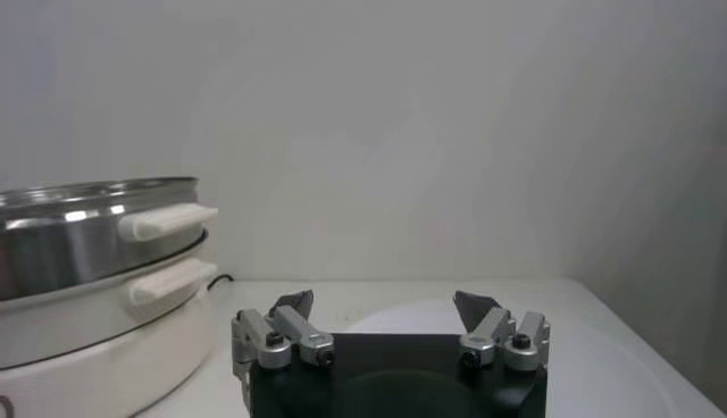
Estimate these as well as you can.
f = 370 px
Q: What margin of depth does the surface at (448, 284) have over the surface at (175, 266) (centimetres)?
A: approximately 27.2 cm
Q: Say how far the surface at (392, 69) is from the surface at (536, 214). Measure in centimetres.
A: approximately 34.0 cm
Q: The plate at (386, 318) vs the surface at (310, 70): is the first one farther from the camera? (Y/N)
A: N
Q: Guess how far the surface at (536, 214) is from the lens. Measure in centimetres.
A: approximately 62.1 cm
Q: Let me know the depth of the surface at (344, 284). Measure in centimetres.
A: approximately 68.1 cm
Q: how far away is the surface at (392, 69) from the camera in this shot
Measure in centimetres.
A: approximately 61.2 cm
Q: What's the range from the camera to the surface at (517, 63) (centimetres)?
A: approximately 58.0 cm
